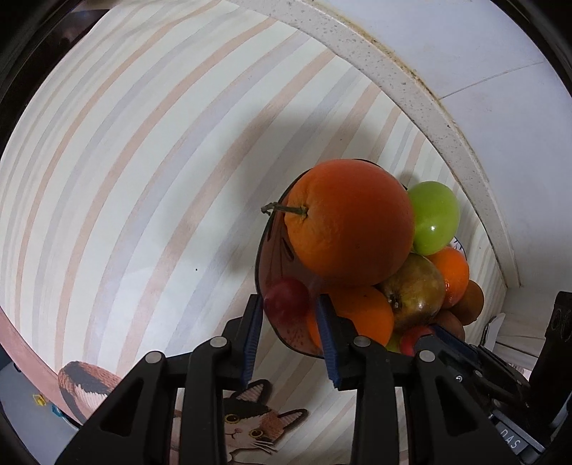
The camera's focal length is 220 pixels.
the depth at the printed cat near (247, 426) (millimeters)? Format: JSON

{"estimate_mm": 166}

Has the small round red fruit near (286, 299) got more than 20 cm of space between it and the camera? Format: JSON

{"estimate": false}

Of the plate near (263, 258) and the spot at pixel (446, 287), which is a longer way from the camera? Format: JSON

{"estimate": "spot at pixel (446, 287)"}

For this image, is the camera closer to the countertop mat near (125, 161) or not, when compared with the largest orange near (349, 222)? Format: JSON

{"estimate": false}

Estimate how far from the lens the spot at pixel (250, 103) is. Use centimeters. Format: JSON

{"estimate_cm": 15.2}

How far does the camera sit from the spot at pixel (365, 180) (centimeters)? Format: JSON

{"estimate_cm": 9.8}

